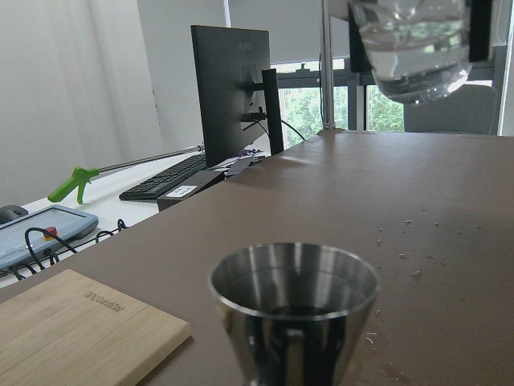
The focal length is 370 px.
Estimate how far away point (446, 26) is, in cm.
16.5
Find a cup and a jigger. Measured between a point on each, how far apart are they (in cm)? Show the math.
Cup: at (414, 45), depth ≈ 16.6 cm
Jigger: at (293, 305), depth ≈ 12.4 cm
Gap in the image plane ≈ 11.9 cm
Depth gap = 16.6 - 12.4 = 4.2 cm
Distance = sqrt(gap in the image plane^2 + depth gap^2) = sqrt(11.9^2 + 4.2^2) = 12.6 cm
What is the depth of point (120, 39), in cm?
222.8
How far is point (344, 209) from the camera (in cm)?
67.4
